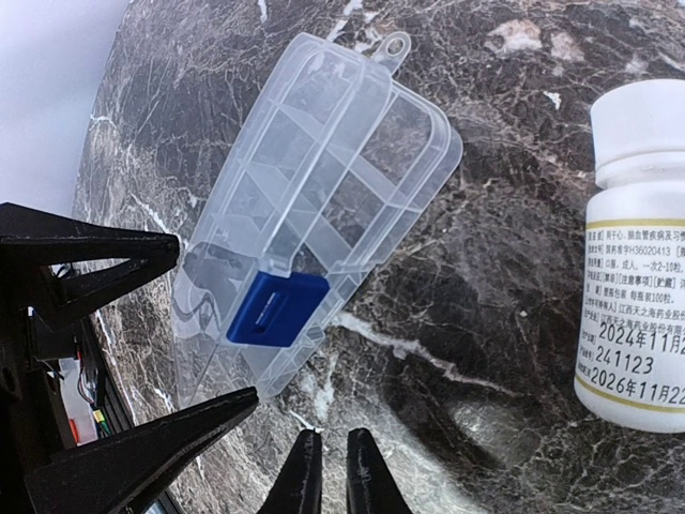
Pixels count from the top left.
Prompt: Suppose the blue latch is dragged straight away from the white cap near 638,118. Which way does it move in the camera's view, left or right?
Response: Left.

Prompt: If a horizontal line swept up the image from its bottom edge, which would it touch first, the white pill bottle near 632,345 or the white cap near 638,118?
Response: The white pill bottle.

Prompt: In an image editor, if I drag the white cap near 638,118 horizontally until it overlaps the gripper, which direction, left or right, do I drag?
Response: Left.

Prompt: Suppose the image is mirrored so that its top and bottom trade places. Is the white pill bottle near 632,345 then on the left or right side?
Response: Right.

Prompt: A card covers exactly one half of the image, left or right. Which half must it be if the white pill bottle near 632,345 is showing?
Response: Left.

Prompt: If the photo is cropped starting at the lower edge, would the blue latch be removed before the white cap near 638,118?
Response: Yes.

